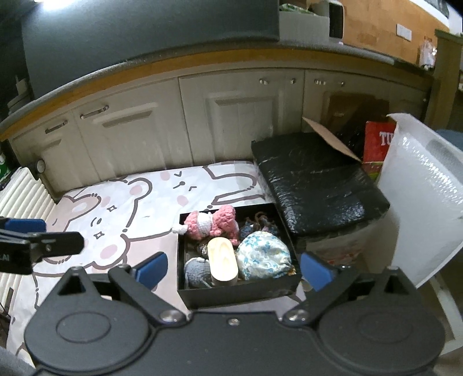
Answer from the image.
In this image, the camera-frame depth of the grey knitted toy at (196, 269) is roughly 34 centimeters.
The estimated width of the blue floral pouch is 9 centimeters.
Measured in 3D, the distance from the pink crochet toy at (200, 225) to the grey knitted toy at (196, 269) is 8 centimeters.
